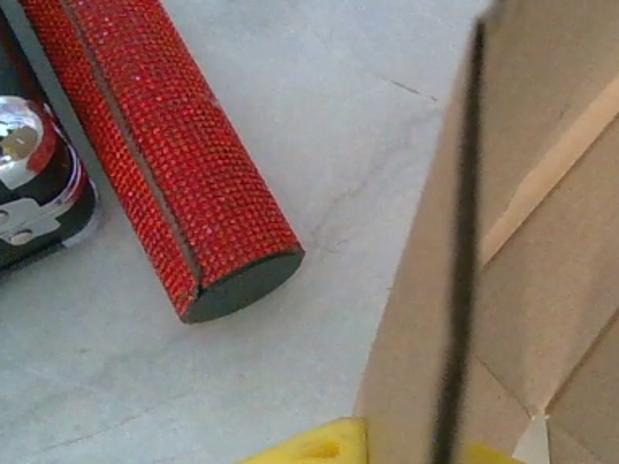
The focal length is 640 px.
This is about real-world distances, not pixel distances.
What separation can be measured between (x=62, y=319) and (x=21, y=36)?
0.10 m

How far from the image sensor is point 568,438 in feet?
0.58

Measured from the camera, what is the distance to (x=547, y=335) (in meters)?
0.18

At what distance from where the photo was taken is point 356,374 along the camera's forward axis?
0.19 meters

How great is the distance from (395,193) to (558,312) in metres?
0.07

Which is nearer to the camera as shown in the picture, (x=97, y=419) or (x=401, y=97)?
(x=97, y=419)

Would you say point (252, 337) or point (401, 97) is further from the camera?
point (401, 97)

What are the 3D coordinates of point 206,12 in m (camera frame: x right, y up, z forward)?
(-0.038, 0.082, 0.239)

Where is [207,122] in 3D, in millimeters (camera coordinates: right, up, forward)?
(-28, 31, 183)

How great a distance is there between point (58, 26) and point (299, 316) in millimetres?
111

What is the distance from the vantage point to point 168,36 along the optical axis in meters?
0.20

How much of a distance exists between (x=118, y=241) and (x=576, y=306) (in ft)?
0.47

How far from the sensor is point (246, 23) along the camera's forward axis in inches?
9.34

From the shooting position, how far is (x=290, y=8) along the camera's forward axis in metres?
0.24

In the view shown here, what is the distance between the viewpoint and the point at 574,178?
19.9 cm

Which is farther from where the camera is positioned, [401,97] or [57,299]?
[401,97]

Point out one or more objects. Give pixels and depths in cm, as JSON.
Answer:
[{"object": "red cylinder", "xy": [123, 67], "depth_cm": 18.3}]

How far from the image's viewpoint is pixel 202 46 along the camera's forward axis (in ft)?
0.77
